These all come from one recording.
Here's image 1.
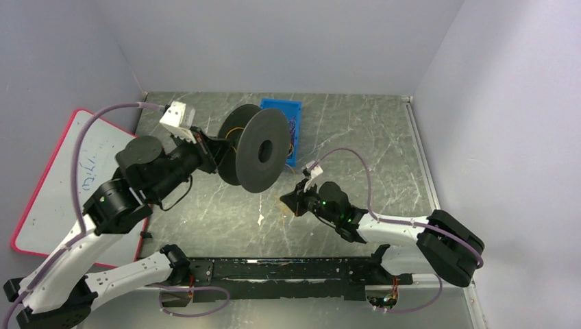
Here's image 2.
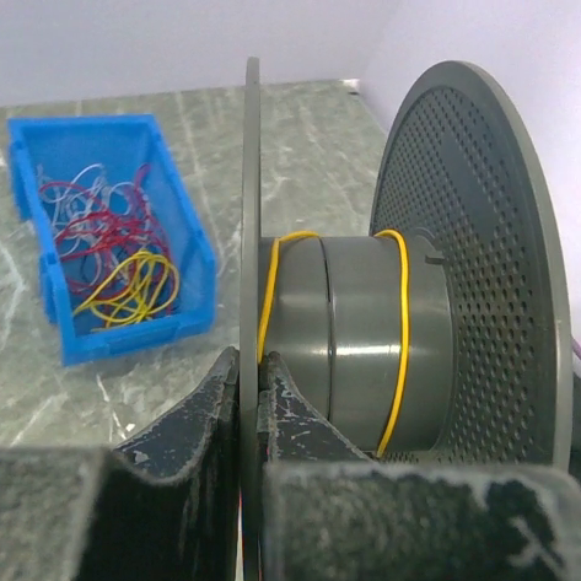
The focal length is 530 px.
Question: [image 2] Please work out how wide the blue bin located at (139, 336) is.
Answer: about 15 cm

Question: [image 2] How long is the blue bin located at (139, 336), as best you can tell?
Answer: about 25 cm

